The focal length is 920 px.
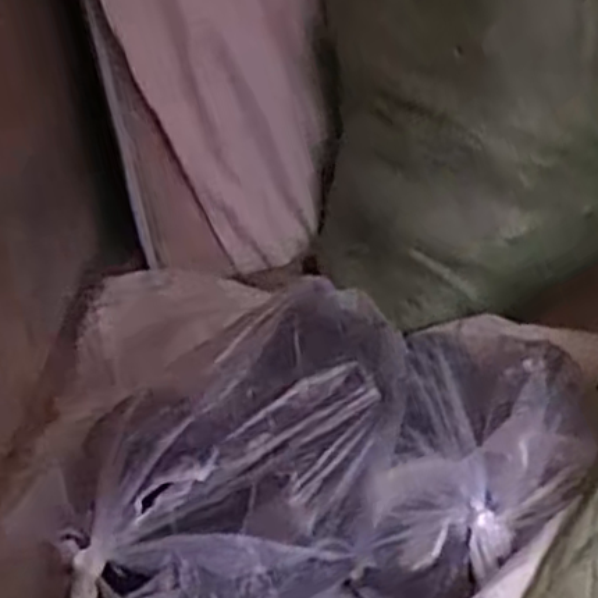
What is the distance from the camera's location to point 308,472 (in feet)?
2.97

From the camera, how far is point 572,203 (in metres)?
1.47

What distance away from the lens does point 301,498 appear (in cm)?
89.9

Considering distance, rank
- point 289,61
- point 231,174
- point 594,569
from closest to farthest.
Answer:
point 594,569
point 289,61
point 231,174

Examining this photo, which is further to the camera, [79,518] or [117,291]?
[117,291]

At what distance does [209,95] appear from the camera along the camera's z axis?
1.18m

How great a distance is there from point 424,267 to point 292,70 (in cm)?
37.2

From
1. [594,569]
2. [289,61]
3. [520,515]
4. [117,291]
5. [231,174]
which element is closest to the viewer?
[594,569]

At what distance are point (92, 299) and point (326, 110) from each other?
55.4cm

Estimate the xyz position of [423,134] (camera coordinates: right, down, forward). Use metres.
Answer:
(0.184, -0.244, 1.348)

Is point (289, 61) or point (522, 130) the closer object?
point (289, 61)

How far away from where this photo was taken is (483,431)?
1.05 meters

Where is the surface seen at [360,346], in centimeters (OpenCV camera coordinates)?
(6.2, 4.8, 92.2)

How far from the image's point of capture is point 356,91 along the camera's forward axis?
1.30 m

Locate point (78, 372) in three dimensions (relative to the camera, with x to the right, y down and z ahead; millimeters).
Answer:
(-326, 108, 1388)

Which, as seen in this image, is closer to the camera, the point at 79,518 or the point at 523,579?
the point at 523,579

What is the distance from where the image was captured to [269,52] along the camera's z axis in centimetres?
112.2

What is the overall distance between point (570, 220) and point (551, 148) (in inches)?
5.15

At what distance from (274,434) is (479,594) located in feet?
0.79

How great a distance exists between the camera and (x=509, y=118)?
4.519 ft

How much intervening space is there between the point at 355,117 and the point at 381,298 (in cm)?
27.9

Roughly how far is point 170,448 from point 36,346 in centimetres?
92.0

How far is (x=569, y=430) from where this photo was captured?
1.08 m
